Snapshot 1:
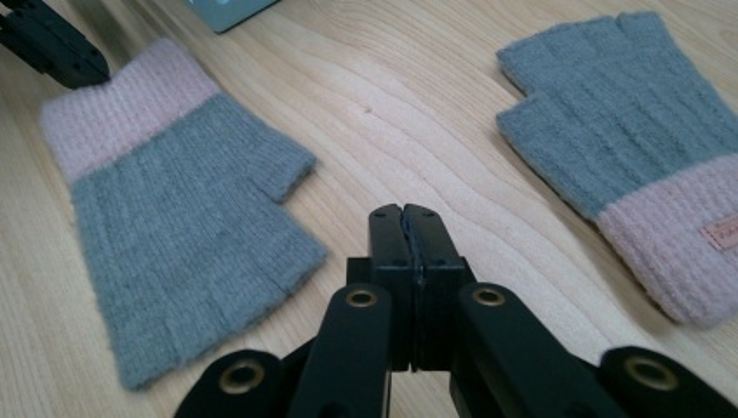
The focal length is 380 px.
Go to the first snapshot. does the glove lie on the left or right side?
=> left
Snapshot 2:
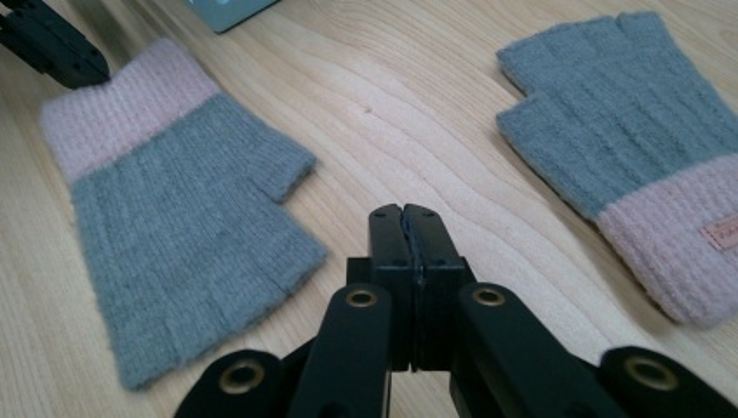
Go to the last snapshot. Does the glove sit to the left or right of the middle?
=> left
